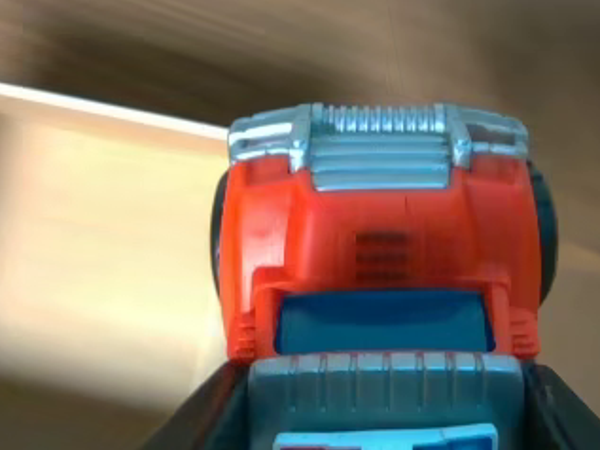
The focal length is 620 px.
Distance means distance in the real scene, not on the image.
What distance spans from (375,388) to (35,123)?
34.7 cm

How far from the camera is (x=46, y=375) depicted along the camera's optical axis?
0.364 meters

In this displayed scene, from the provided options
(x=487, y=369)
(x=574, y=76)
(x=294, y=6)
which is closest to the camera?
(x=487, y=369)

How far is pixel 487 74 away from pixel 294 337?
0.294 meters

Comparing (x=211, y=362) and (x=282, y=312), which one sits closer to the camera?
(x=282, y=312)

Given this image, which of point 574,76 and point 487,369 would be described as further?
point 574,76

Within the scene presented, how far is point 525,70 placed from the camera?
338 millimetres

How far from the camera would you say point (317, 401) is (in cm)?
8.1

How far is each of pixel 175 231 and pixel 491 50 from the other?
0.686ft

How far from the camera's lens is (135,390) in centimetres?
35.7

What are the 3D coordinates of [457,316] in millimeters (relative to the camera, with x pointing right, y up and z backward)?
(22, -13, -86)

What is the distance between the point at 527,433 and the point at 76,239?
0.326 metres

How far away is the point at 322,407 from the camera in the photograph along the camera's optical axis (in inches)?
3.17

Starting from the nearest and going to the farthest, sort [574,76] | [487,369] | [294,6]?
[487,369]
[574,76]
[294,6]

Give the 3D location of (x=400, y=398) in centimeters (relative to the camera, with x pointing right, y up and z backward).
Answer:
(1.3, -2.2, -8.0)

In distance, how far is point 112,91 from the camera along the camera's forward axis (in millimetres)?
371

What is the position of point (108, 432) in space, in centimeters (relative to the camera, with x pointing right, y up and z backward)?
(-10.2, -11.3, -35.7)

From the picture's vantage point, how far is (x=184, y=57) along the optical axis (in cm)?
36.6

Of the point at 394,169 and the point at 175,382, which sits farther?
the point at 175,382

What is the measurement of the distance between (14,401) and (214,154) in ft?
0.575

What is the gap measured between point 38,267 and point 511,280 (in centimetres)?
33.2

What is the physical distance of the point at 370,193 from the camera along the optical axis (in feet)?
0.292

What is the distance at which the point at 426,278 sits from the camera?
3.50 inches
